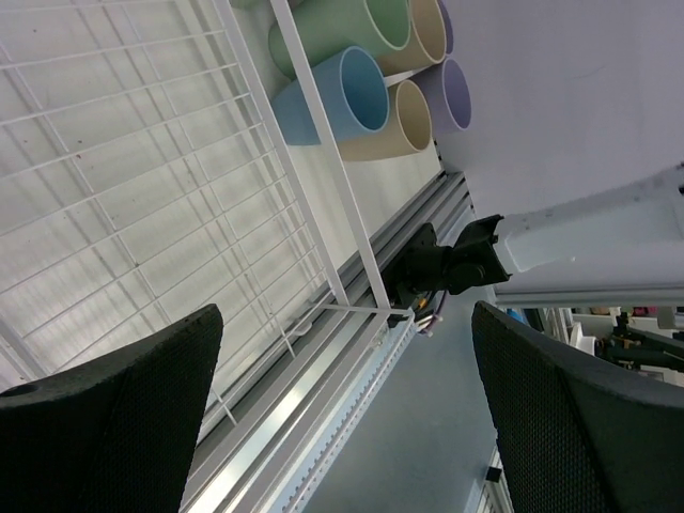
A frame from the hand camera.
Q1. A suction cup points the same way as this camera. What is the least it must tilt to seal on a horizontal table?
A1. 52°

